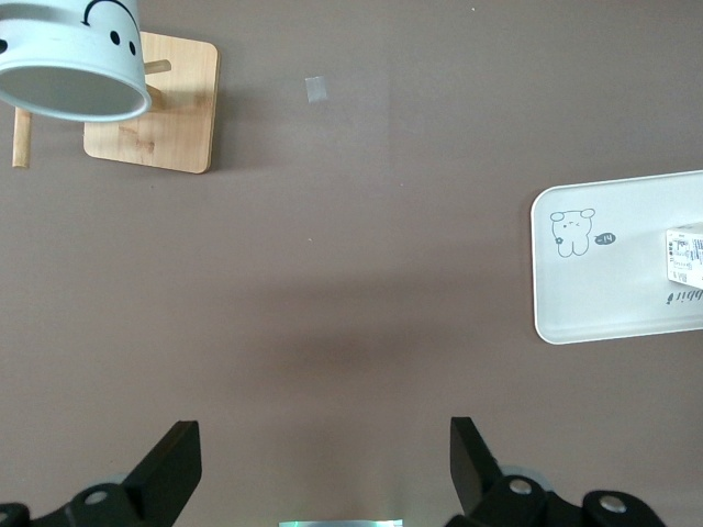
Give me the depth of the tray at (615, 296). I need it in m. A rough figure will do.
About 0.59 m
Between the tray at (615, 296) and the milk at (683, 258), what's the distance in m? A rough figure will do.
About 0.09 m
please estimate depth for the milk at (683, 258)
I need it in m. A rough figure will do.
About 0.55 m
I want to know how far the point at (582, 276) is from the point at (339, 88). I need it in m. A rough figure will do.
About 0.41 m
What depth does the camera see the point at (582, 276) at in m? A rough figure will do.
About 0.58 m
